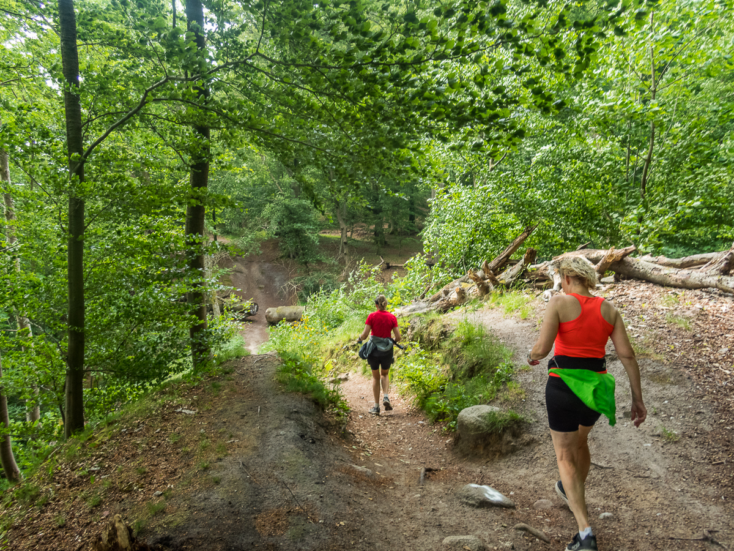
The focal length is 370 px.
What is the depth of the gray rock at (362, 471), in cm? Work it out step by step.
Endpoints: (349, 464), (374, 476)
Actual size: about 32.9 cm
Size in pixels = sqrt((374 - 349)^2 + (476 - 464)^2) = 28 px
Depth = focal length * actual size / size in pixels = 370 * 32.9 / 28 = 434.8 cm
